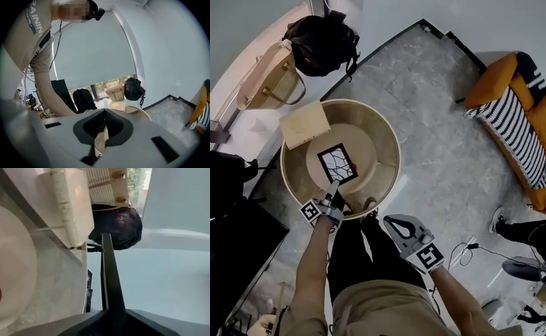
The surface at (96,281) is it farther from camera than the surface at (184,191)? Yes.
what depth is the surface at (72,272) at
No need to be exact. 47 centimetres.
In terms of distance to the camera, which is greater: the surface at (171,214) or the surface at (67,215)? The surface at (171,214).
